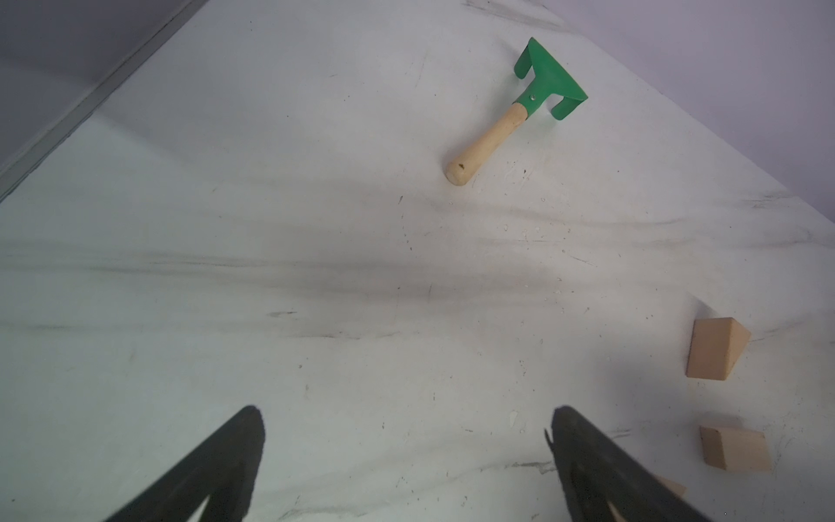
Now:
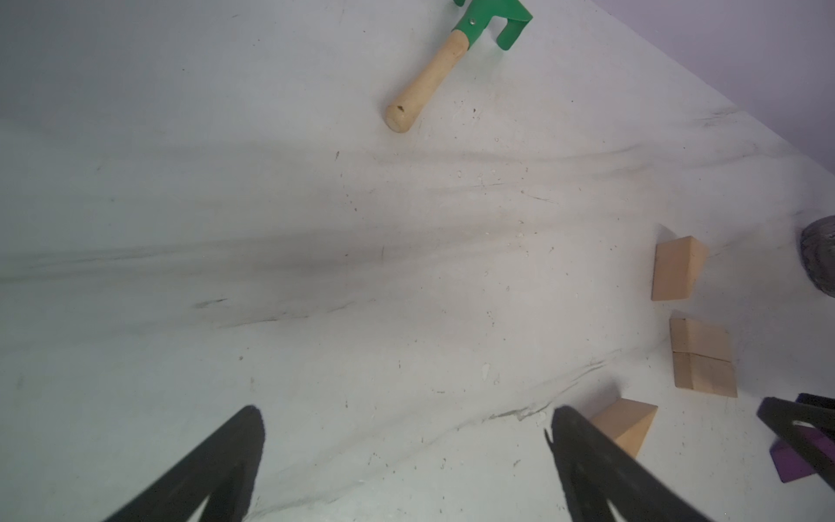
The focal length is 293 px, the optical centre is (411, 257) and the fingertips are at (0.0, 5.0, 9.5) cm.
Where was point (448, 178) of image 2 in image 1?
[495, 230]
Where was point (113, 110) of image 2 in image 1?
[229, 142]
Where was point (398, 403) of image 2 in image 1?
[429, 433]
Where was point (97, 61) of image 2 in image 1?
[223, 101]
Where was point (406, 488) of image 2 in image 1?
[427, 517]
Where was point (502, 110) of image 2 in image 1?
[551, 173]
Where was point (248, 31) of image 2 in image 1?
[340, 87]
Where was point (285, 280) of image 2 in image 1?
[344, 303]
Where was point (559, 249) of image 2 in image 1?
[594, 310]
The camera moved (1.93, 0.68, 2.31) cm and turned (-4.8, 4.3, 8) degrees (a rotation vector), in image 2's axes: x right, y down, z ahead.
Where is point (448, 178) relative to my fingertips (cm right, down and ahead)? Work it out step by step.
Match in image 1: (495, 230)
Lens distortion: small
With the camera's turn undone = (495, 230) rotated by (4.8, -4.3, -8) degrees = (466, 196)
Shift in x = 466 - 448 = 18 px
Pixels from centre = 466 - 411 = 55 px
Depth = (focal length * move right - pixels from centre * move ahead) / shift = (293 * 1.93 - 55 * 2.31) / 18 = (565.49 - 127.05) / 18 = 438.44 / 18 = 24.4 cm
Right of the camera ~ 3.1 cm
Down from the camera ~ -6.1 cm
From the fingertips = (right, down, depth) - fingertips = (3.1, -6.1, 24.4) - (0.0, 5.0, 9.5) = (3.1, -11.1, 14.9) cm
Would closing now pinch that exact spot? no
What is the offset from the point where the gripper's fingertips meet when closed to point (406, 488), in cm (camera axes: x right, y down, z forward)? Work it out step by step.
Match in image 1: (427, 517)
Lens distortion: small, but non-square pixels can throw off triangulation
Depth by eye ~ 17.8 cm
Right of the camera ~ -0.3 cm
Down from the camera ~ 13.2 cm
From the fingertips = (right, down, depth) - fingertips = (-0.3, 13.2, 17.8) - (0.0, 5.0, 9.5) = (-0.3, 8.2, 8.3) cm
Would closing now pinch that exact spot? no
